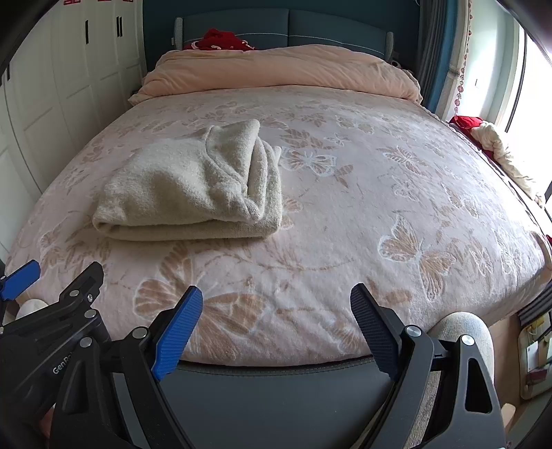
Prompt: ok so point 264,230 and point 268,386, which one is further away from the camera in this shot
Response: Point 264,230

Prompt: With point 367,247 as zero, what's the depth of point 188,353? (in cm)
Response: -9.1 cm

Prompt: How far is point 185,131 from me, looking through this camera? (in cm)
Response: 47.9 cm

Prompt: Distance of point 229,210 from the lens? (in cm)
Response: 24.7 cm

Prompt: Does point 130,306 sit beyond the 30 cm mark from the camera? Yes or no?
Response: No

